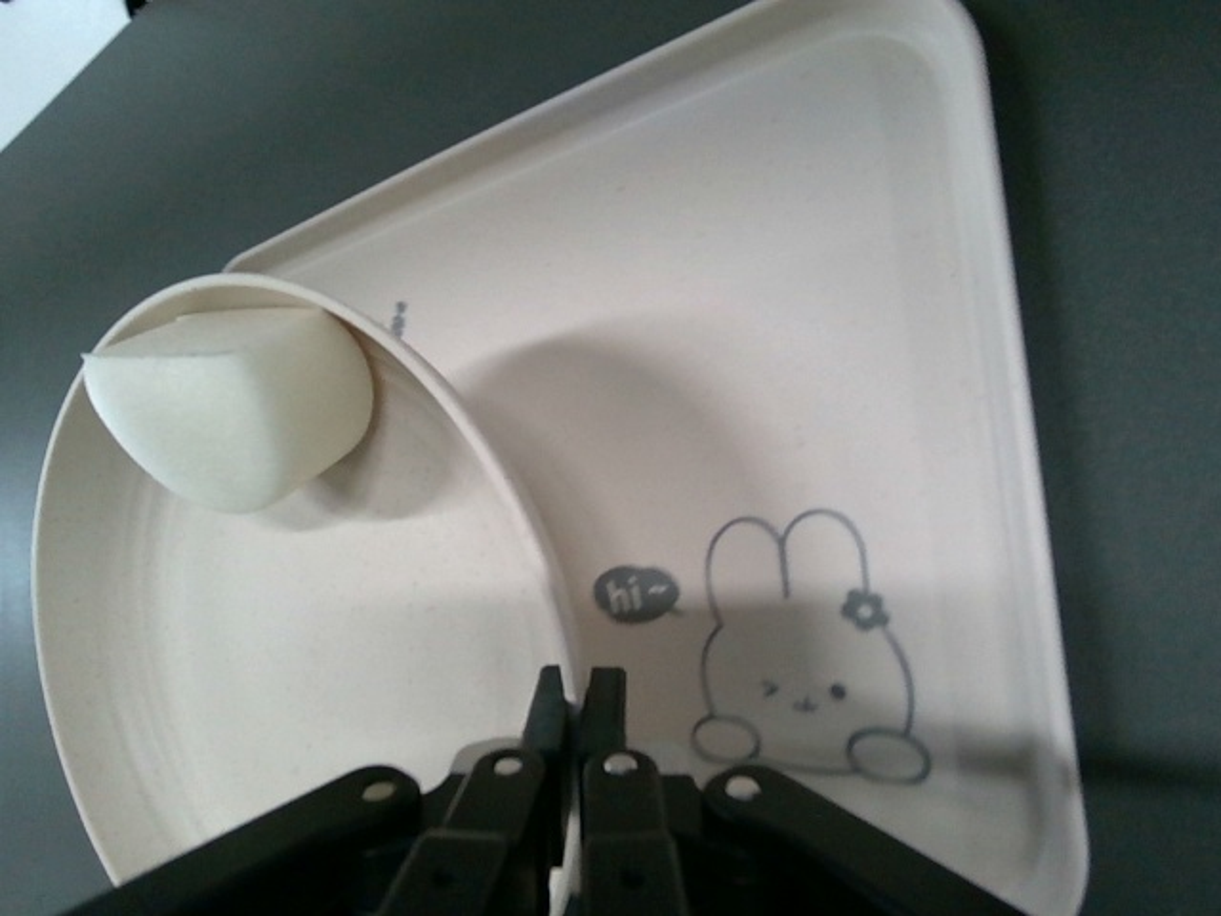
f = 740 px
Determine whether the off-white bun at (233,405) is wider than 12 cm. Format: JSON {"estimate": false}
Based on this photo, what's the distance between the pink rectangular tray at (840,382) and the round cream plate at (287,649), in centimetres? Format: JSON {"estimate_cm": 16.3}
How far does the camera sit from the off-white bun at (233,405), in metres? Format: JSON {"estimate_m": 0.149}
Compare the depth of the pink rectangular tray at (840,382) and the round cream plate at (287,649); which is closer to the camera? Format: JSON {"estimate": "pink rectangular tray"}
